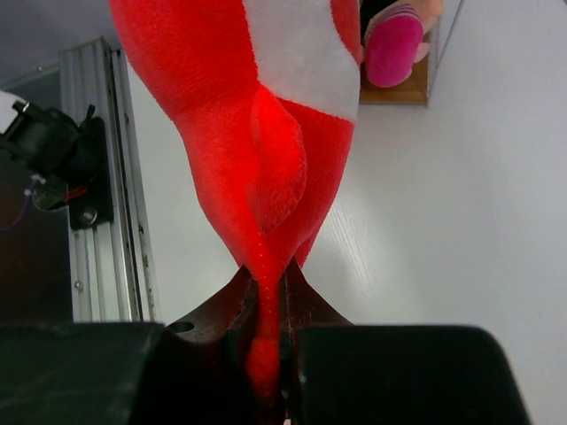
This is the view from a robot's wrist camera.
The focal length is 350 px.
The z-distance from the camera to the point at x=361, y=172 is 0.491 m.
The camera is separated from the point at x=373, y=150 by 0.498 m.
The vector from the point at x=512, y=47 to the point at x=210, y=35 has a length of 0.578 m.
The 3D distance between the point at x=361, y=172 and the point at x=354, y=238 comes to 0.097 m.
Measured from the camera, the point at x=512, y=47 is 0.511 m away.
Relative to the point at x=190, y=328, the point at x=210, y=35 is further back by 0.029 m.
